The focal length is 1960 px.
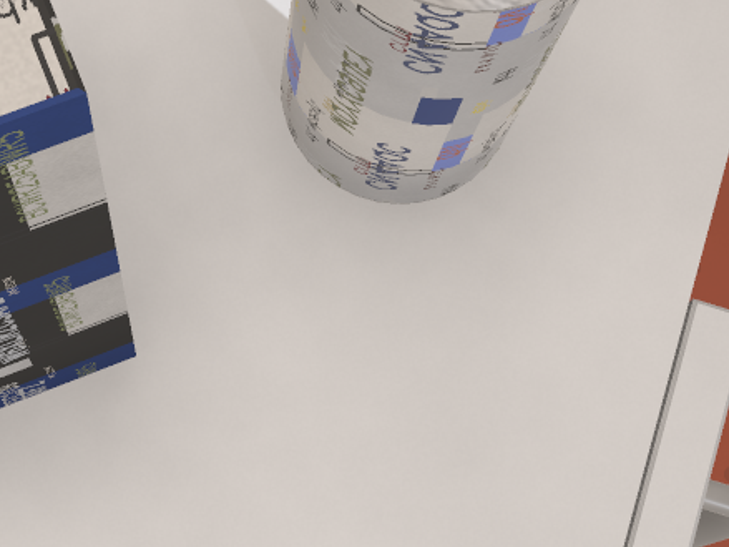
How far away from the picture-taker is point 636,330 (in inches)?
17.44

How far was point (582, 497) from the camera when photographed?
1.423 feet

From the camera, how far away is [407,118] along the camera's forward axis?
0.38 metres

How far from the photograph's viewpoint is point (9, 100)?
0.798 ft

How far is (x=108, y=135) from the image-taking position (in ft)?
1.45

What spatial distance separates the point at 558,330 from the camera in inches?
17.38

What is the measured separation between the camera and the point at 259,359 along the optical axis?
17.11 inches

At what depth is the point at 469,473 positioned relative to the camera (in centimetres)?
43.3

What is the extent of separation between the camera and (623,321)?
443mm

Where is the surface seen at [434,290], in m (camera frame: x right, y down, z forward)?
(0.016, 0.004, 0.441)
